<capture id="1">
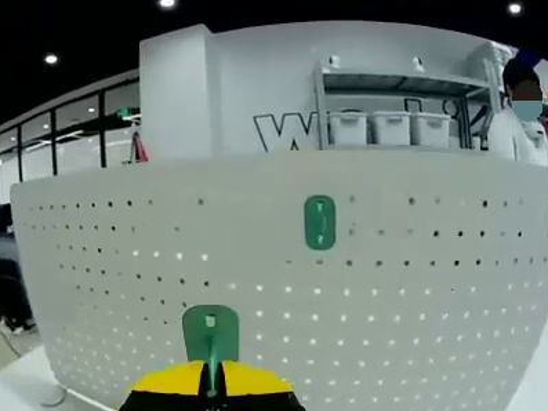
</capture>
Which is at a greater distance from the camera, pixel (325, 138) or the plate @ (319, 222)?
Pixel (325, 138)
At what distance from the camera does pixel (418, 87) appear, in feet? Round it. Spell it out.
Seven feet
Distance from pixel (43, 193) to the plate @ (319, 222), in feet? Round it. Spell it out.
One foot
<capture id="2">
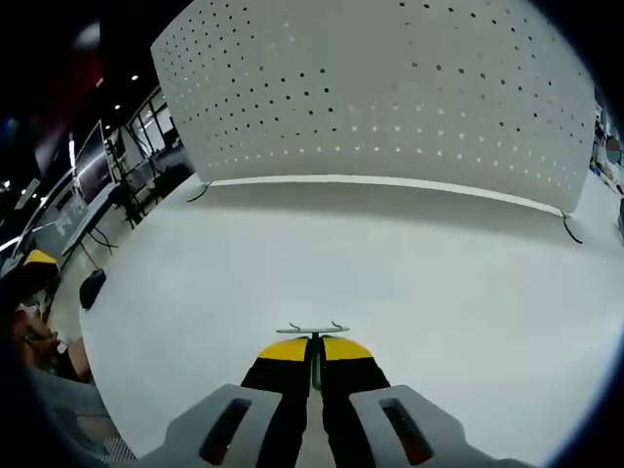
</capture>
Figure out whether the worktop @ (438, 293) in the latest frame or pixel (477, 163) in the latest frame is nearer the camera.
The worktop @ (438, 293) in the latest frame
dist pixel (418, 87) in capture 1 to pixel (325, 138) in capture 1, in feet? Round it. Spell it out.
Four feet
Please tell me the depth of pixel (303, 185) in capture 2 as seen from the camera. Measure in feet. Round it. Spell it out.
One foot
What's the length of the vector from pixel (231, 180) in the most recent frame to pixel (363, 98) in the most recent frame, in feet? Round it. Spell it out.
One foot
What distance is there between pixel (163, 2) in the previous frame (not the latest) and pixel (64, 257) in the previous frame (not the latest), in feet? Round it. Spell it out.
Eight feet
